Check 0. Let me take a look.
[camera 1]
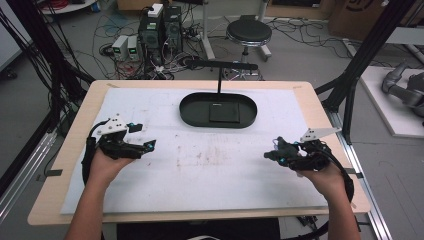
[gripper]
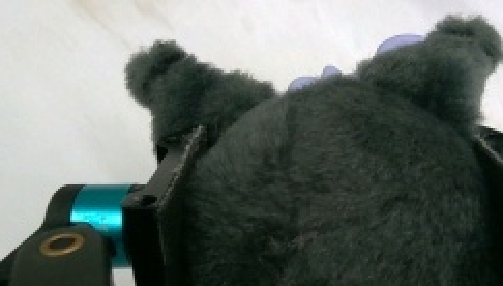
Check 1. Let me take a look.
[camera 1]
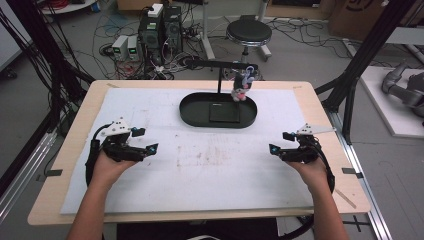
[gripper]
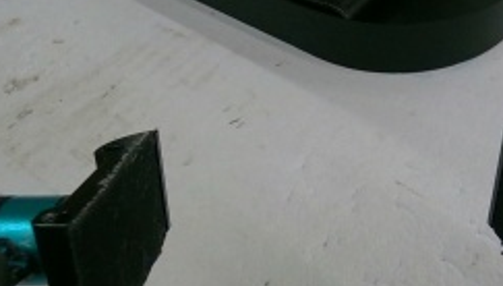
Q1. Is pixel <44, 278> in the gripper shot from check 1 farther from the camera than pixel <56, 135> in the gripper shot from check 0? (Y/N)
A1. N

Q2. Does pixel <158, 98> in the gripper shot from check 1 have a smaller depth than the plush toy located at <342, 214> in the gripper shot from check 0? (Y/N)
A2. N

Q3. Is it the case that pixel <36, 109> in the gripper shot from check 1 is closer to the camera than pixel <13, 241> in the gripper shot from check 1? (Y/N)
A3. N

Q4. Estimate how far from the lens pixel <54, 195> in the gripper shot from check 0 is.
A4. about 91 millimeters

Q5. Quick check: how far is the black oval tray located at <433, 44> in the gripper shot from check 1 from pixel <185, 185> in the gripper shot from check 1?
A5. about 137 millimeters

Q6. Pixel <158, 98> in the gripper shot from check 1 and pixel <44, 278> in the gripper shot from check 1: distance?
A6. about 178 millimeters

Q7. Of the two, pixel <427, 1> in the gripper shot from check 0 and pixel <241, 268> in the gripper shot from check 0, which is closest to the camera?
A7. pixel <241, 268> in the gripper shot from check 0

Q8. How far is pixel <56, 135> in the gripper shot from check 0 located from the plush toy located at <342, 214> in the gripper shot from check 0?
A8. about 187 millimeters

